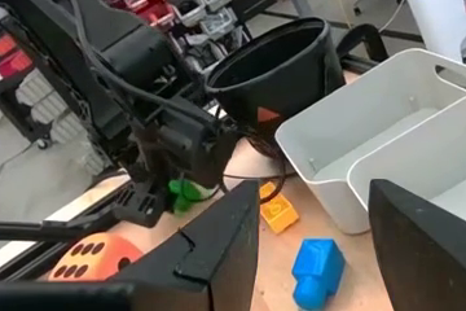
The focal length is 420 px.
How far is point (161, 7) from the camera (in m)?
2.141
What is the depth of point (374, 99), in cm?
49.9
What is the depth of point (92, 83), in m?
0.565
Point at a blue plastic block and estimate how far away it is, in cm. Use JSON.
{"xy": [320, 262], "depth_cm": 36.0}
